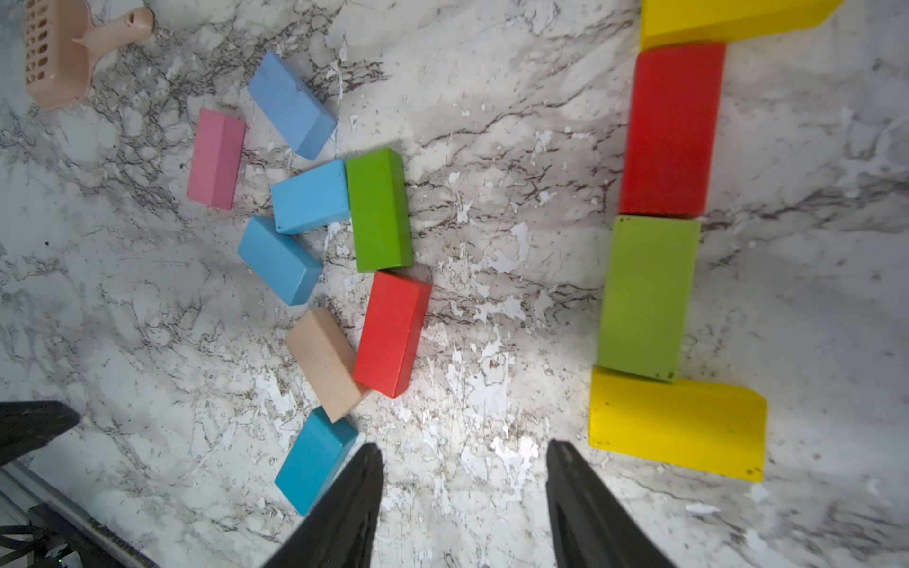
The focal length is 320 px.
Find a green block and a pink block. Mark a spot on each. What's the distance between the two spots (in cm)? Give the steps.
Green block: at (655, 243), depth ≈ 12.9 cm
Pink block: at (219, 131), depth ≈ 21.7 cm
Offset in the image plane ≈ 25.6 cm
Depth offset = 21.7 − 12.9 = 8.8 cm
Distance = √(offset in the image plane² + depth offset²) = √(25.6² + 8.8²) = 27.1 cm
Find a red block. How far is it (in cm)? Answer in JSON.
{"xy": [677, 74], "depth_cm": 12.5}
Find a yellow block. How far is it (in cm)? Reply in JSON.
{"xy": [686, 422], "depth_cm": 12.6}
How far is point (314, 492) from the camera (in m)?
0.195
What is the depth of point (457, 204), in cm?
17.3
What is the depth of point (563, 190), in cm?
15.4
